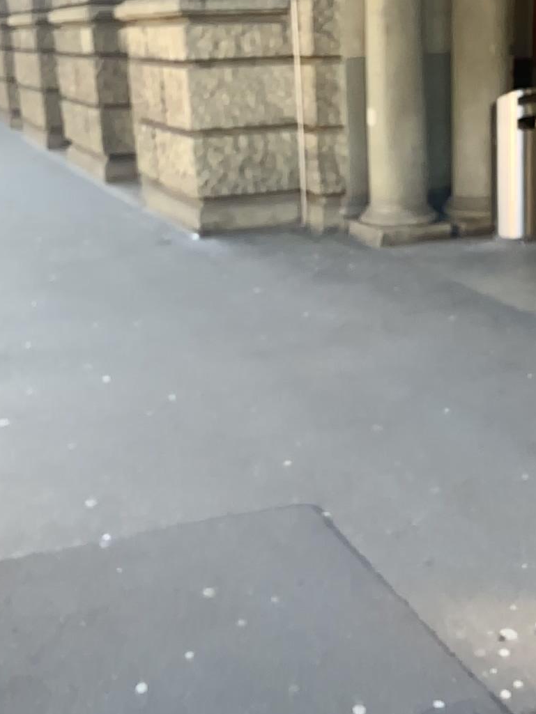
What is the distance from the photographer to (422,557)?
3.44m

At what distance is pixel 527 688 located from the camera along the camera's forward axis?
2804mm

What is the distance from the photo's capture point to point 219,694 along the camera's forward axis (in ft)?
9.20

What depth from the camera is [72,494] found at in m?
3.97

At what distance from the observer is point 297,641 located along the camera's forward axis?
3.02 meters

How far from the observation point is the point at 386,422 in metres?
4.52

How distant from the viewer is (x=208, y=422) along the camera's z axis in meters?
4.60

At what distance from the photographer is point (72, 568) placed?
11.3ft

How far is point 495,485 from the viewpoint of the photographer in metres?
3.90
